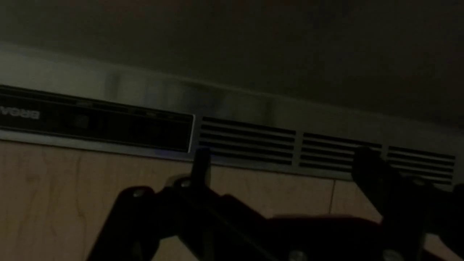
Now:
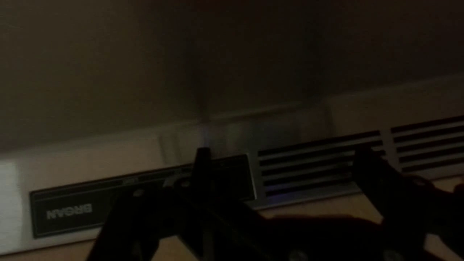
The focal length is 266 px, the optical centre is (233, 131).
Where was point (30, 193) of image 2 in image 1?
out of view
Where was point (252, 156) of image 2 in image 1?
[197, 118]
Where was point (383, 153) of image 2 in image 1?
[292, 148]
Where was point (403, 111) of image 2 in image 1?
[316, 123]
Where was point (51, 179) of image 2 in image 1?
[2, 77]
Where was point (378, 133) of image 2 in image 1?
[294, 133]
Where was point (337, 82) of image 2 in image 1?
[280, 85]
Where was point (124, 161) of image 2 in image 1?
[83, 85]
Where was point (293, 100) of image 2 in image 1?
[244, 86]
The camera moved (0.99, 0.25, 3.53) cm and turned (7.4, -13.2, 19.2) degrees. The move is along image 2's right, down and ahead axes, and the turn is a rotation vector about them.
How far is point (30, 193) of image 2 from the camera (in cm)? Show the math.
Same point in image 1: out of view, so can't triangulate
Depth by eye ≈ 17.4 cm
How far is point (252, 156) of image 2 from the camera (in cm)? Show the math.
Same point in image 1: (197, 118)
Lens distortion: small
With the camera's turn undone = (197, 118) rotated by (-7.4, 13.2, -19.2) degrees = (261, 154)
Disparity in x = 261 - 252 = 9 px, too small to triangulate
Depth by eye ≈ 17.4 cm
